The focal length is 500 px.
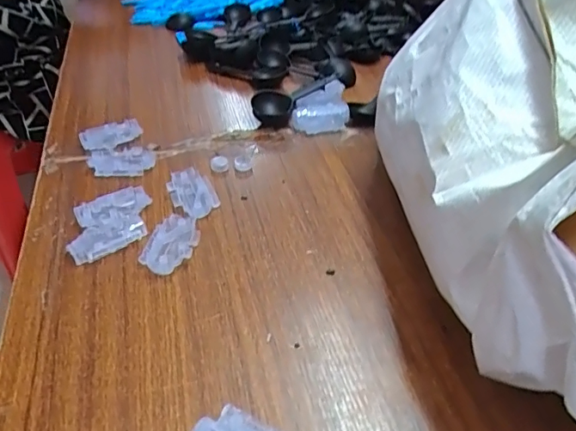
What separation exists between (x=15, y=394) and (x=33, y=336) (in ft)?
0.163

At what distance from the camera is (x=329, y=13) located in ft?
2.748

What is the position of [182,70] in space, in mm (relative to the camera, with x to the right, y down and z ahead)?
(-161, -221, 763)

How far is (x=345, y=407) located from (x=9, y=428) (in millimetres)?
224

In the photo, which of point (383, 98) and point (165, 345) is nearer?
point (165, 345)

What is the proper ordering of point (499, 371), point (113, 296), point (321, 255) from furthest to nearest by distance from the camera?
point (321, 255) > point (113, 296) > point (499, 371)

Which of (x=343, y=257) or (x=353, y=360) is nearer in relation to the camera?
(x=353, y=360)

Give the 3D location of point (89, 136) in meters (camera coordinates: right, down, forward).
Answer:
(-0.224, -0.089, 0.566)

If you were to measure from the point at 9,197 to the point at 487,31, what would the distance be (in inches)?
43.05

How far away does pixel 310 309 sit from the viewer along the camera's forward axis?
1.361 ft

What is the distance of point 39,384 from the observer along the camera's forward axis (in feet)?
1.164

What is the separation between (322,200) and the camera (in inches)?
20.50

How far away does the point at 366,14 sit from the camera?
860 millimetres

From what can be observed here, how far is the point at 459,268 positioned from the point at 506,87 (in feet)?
0.431

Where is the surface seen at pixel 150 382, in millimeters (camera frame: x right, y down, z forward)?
(-99, 121, 361)

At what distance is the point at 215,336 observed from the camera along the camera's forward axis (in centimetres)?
39.2

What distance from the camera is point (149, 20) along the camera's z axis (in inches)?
35.90

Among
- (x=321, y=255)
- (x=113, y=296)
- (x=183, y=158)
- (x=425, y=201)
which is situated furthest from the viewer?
(x=183, y=158)

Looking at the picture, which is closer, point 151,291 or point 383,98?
point 151,291

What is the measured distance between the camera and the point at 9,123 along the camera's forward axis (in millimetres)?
1015

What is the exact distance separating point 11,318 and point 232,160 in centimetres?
27.0

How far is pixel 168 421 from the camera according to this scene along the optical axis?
1.110 feet

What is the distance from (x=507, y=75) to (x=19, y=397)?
407 millimetres
